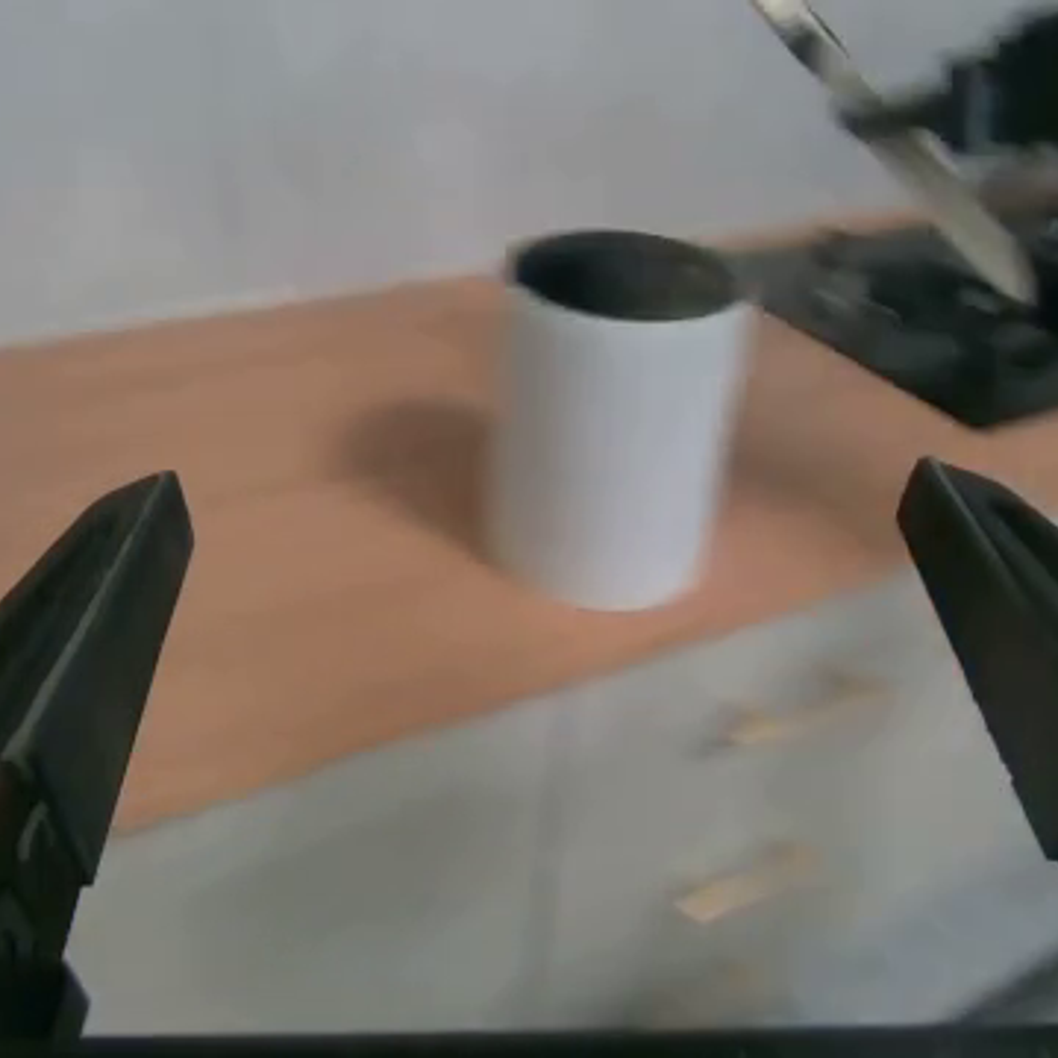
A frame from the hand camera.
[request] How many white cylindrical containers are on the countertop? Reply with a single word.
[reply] One
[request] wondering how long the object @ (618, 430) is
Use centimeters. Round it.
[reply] 24
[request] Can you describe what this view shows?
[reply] A white cylindrical container with a dark inside stands on a wooden countertop above pale drawers with light-coloured handles. Two dark gripper fingers frame the view at the left and right. At the upper right, a dark gripper-like object holds a long, shiny utensil above a black surface.
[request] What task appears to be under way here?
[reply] Putting a utensil into the container
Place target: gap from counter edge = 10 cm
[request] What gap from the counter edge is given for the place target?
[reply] 10 cm
